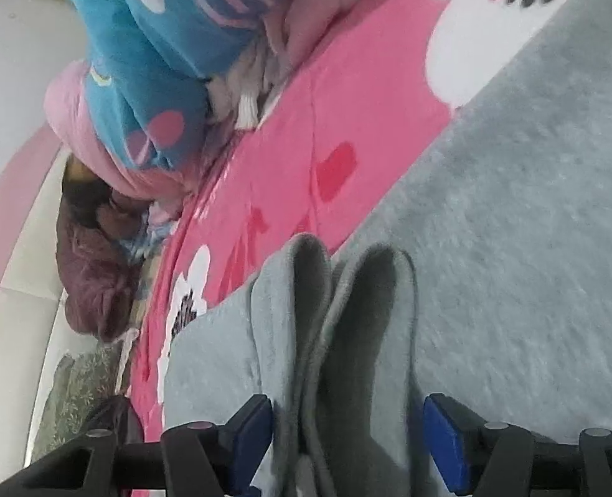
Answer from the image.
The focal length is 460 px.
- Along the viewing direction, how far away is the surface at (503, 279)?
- 131 mm
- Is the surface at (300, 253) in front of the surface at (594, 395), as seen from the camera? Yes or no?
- no
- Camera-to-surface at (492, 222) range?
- 142 mm
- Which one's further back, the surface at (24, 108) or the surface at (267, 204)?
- the surface at (24, 108)
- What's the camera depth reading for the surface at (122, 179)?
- 869 mm
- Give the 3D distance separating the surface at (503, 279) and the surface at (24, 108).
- 1885 mm
